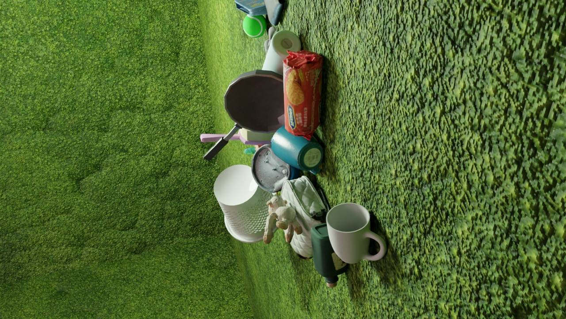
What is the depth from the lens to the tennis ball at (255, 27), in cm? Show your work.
Edge pixels: (242, 26), (266, 26)
True size parallel to the image plane ≈ 6.5 cm
Size in the image = 266 − 242 = 24 px
Focal length ≈ 410 px
Distance = focal length × true size ÷ size in the image = 410 × 6.5 ÷ 24 = 111.0 cm
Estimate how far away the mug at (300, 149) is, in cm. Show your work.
Edge pixels: (271, 139), (322, 160)
True size parallel to the image plane ≈ 11.9 cm
Size in the image = √((322 − 271)² + (160 − 139)²) = 55 px
Distance = focal length × true size ÷ size in the image = 410 × 11.9 ÷ 55 = 88.7 cm
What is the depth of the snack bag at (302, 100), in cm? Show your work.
Edge pixels: (302, 50), (302, 136)
True size parallel to the image plane ≈ 16.9 cm
Size in the image = 136 − 50 = 86 px
Distance = focal length × true size ÷ size in the image = 410 × 16.9 ÷ 86 = 80.6 cm
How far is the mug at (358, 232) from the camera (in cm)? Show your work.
Edge pixels: (352, 202), (352, 263)
True size parallel to the image plane ≈ 10.2 cm
Size in the image = 263 − 202 = 61 px
Distance = focal length × true size ÷ size in the image = 410 × 10.2 ÷ 61 = 68.6 cm
